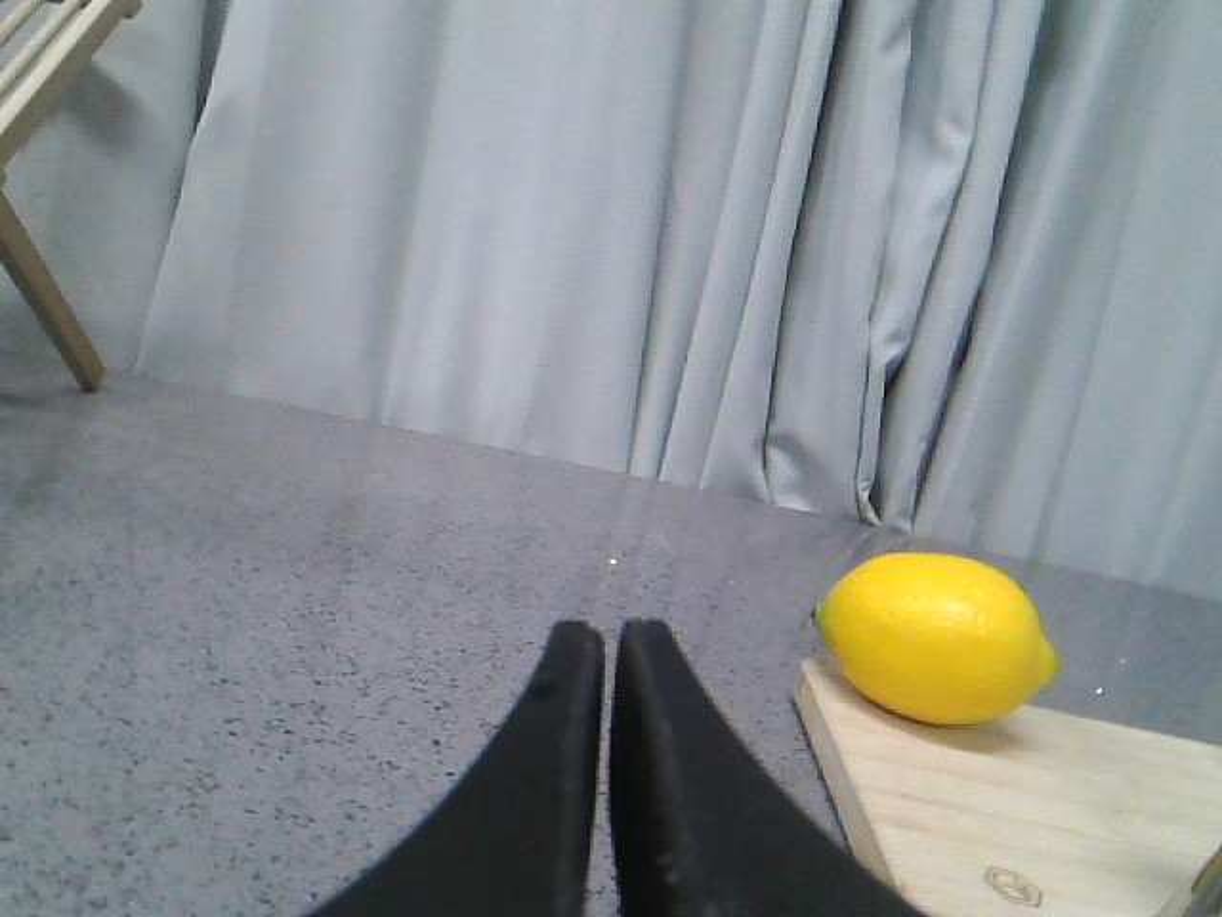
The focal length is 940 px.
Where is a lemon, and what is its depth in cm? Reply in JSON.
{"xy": [936, 635], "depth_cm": 35.8}
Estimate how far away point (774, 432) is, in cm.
74.9
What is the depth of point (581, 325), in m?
0.714
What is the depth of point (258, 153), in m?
0.665
